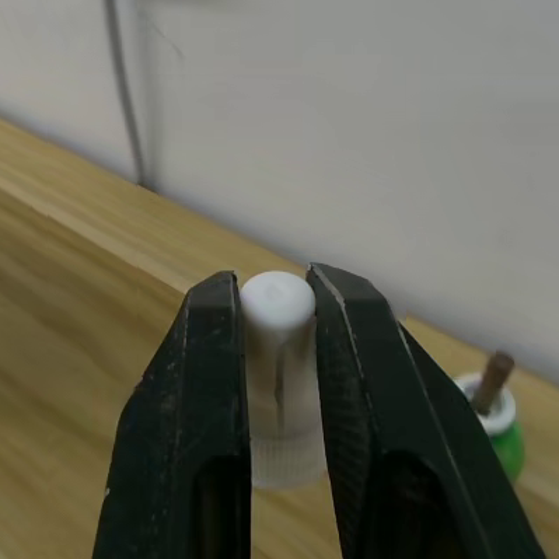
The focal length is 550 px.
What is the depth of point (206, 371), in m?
0.07
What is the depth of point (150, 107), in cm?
35.9
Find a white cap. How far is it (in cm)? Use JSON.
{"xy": [279, 378], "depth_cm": 9.3}
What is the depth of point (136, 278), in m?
0.31
